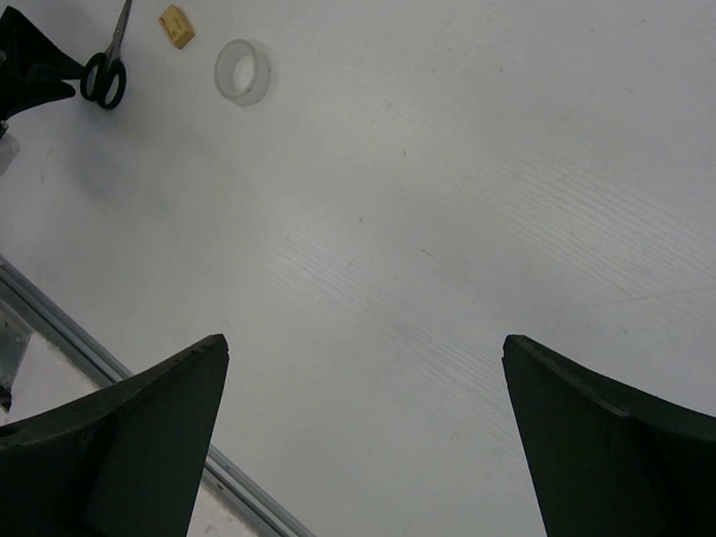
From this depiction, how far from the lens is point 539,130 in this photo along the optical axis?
33.3 cm

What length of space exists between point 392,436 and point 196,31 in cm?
41.6

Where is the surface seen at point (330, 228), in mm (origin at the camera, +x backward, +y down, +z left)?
(-399, -34, 23)

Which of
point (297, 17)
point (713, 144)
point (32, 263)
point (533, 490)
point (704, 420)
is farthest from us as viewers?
point (32, 263)

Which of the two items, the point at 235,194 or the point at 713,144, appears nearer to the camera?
the point at 713,144

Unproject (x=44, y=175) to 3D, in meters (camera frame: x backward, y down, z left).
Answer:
(-0.538, -0.107, 0.360)

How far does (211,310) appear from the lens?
0.451 m

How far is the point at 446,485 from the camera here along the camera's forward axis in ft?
1.203

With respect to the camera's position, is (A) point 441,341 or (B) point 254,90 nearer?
(A) point 441,341

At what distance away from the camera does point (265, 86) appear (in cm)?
41.8

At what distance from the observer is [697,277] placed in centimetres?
29.8

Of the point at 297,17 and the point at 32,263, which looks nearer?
the point at 297,17

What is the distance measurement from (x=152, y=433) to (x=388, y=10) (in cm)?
37.4

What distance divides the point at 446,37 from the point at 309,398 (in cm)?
31.9

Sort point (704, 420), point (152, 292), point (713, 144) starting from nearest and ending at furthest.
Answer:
point (704, 420)
point (713, 144)
point (152, 292)

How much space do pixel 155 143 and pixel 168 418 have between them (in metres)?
0.430

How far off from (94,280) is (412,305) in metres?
0.360

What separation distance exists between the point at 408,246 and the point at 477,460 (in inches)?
6.96

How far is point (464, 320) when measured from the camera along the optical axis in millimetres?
358

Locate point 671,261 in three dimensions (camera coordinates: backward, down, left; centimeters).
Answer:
(-30.4, -0.5, -21.1)

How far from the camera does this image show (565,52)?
0.325 m

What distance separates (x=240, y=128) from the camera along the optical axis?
0.432 meters

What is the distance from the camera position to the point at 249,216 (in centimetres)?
43.1
